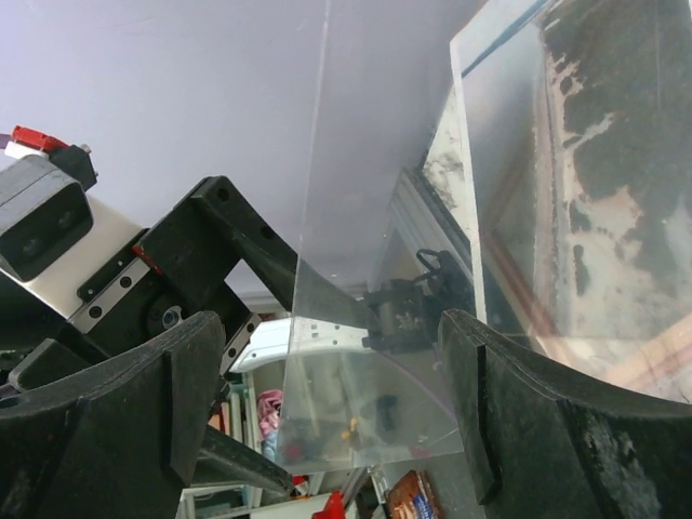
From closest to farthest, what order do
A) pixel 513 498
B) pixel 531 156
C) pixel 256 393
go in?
1. pixel 513 498
2. pixel 531 156
3. pixel 256 393

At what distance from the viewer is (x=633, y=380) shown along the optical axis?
0.352 meters

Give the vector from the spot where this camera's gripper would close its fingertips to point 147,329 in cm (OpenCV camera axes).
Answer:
(-10.1, 1.6, 7.6)

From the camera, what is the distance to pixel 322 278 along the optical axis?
244 millimetres

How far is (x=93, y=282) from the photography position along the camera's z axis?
0.684 feet

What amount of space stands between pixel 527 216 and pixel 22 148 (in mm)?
433

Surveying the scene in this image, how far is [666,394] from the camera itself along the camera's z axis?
1.074 feet

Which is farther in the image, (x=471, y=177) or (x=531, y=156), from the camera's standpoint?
(x=471, y=177)

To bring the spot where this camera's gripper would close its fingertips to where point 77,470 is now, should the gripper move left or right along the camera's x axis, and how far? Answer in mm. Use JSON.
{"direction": "left", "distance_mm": 38}

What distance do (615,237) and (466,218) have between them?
220 mm

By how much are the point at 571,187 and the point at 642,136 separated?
0.077 metres

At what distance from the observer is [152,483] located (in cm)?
9.3

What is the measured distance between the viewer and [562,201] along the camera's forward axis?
0.411m

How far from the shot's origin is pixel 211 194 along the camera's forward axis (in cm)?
23.2

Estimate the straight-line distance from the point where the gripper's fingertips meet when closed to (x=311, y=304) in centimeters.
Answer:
9.6

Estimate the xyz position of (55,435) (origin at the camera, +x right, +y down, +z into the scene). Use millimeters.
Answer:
(-44, 26, 63)

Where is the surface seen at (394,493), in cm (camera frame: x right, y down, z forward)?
(8.1, 41.3, 75.2)

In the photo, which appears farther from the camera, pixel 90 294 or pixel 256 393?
pixel 256 393

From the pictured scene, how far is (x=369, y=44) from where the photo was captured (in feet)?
1.860

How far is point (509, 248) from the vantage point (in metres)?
0.484

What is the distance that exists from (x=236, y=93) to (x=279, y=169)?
5.30 inches

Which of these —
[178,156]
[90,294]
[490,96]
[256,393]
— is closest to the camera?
[90,294]

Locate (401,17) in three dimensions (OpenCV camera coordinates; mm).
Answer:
(69, -321, 553)

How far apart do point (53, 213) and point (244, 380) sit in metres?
2.269

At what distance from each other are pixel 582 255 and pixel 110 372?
0.405 metres

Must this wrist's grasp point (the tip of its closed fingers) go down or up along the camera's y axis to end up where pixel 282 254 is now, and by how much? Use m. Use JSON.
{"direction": "up", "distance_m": 0.024}

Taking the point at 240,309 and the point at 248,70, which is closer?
the point at 240,309
